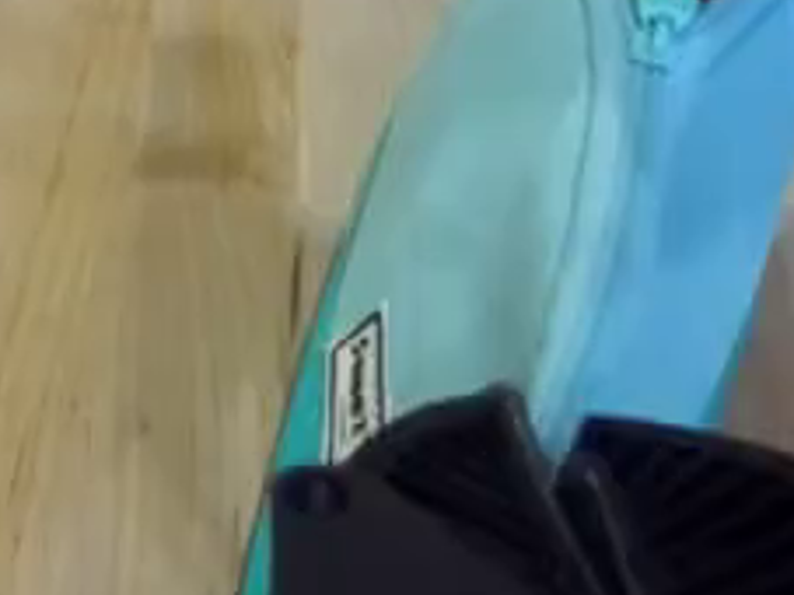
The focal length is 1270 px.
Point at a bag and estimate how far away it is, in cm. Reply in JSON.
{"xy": [568, 197], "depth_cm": 22.1}
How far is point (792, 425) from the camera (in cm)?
31.7
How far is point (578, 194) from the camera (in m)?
0.219
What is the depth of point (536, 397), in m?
0.205
